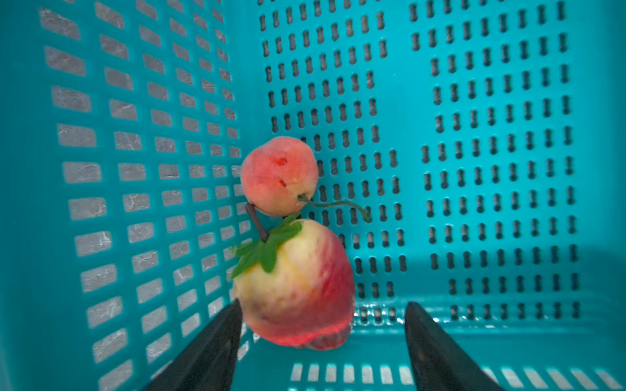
Does reaching the teal basket seen at (x=474, y=169) mean moving the hand left or right?
=> right
In the end effector's frame, what displacement reaches the smaller peach-coloured fruit seen at (x=279, y=176)?
=> left by 1.7 cm / up by 4.5 cm / forward by 4.0 cm
For the teal basket seen at (x=474, y=169), give the up-or-down offset from the gripper's boresight in the wrist image.
=> up by 4.2 cm
